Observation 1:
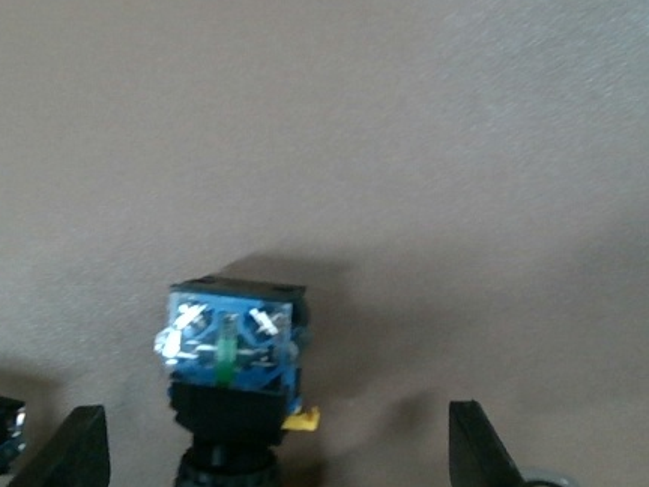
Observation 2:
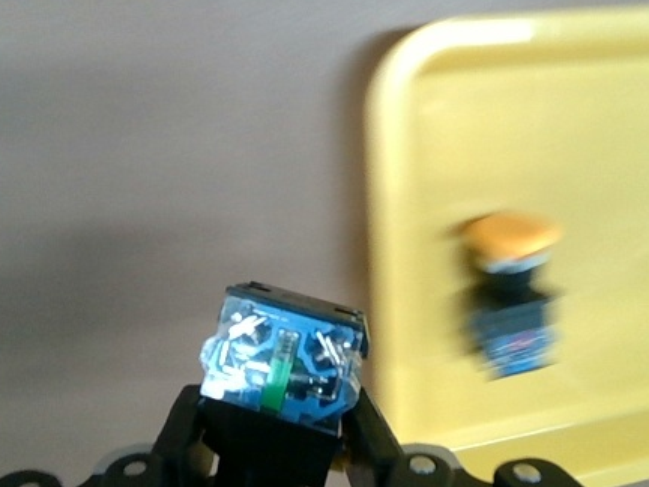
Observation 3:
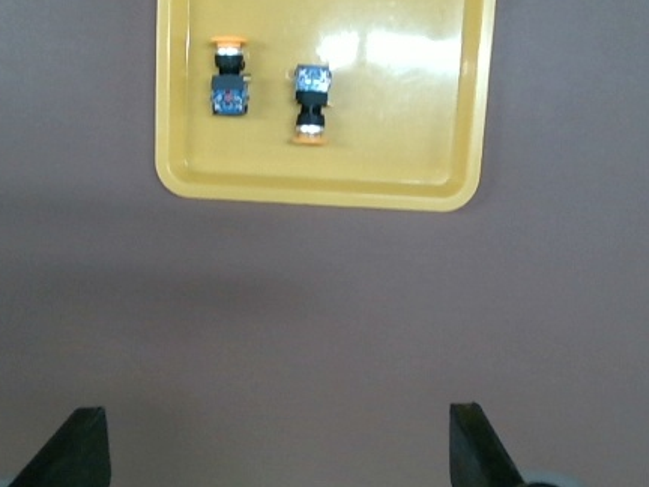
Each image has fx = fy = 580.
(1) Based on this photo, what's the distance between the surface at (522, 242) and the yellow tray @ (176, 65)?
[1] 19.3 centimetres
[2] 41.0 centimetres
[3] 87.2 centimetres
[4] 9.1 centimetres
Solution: [2]
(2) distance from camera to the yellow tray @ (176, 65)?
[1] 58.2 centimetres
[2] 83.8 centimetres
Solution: [1]
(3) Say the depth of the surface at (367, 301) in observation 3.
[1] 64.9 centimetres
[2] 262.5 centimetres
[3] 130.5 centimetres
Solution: [1]
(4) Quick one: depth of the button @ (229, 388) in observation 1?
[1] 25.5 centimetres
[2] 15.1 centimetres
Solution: [2]
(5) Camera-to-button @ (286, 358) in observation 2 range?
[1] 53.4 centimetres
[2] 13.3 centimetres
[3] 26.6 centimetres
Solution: [2]
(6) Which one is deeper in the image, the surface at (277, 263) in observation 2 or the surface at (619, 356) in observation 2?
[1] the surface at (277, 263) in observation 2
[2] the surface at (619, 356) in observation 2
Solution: [2]
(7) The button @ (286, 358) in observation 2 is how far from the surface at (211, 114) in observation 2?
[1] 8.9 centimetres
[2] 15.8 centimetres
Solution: [2]
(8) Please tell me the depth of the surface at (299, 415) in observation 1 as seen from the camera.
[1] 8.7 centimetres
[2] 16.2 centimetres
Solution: [2]
